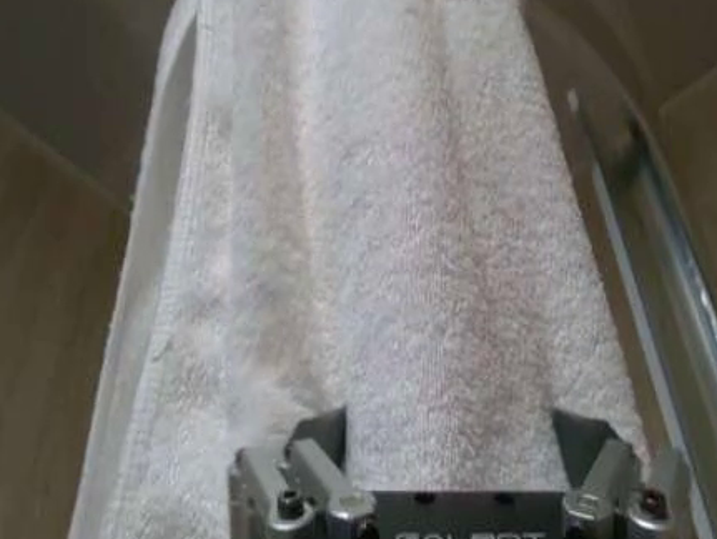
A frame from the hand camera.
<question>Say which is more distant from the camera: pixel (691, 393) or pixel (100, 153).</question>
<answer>pixel (100, 153)</answer>
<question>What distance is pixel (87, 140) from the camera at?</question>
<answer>100.7 centimeters</answer>
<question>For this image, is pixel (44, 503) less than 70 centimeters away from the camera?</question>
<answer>no</answer>
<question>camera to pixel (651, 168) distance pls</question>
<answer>49.3 centimeters</answer>
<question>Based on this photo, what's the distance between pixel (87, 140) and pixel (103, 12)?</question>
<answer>21.3 centimeters</answer>
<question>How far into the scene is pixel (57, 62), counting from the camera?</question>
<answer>90.9 centimeters</answer>
